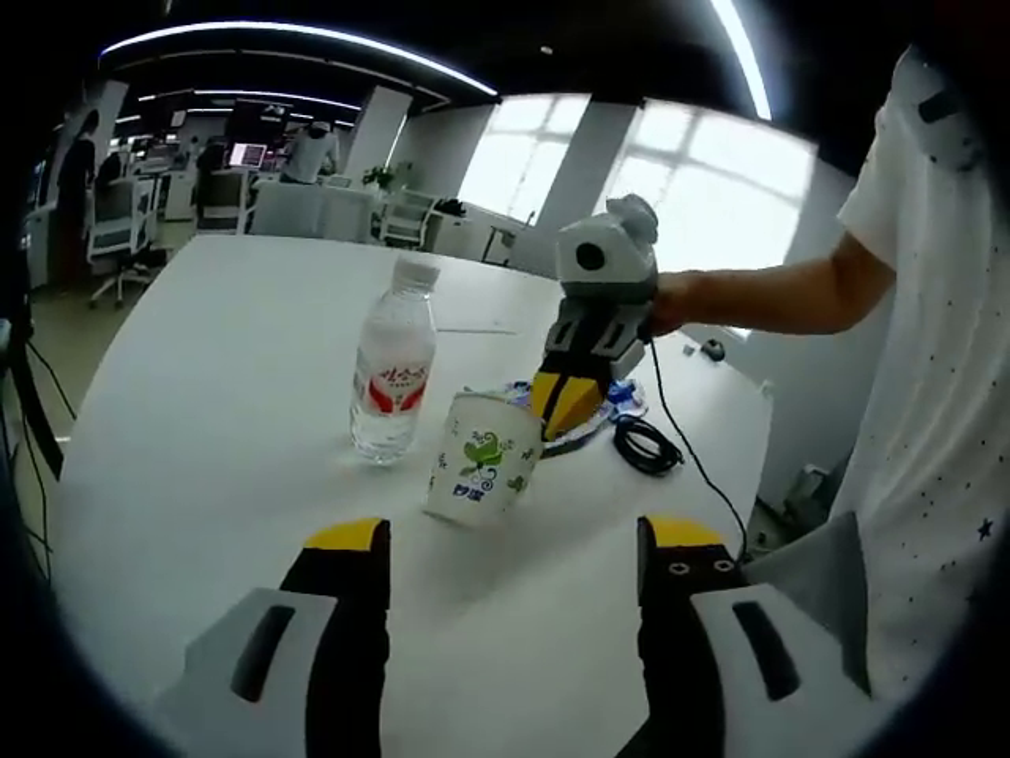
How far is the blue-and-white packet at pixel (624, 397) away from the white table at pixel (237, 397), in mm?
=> around 571 millimeters
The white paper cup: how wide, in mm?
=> around 59 millimeters
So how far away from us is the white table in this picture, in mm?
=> around 248 millimeters
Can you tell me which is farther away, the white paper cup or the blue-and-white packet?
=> the blue-and-white packet
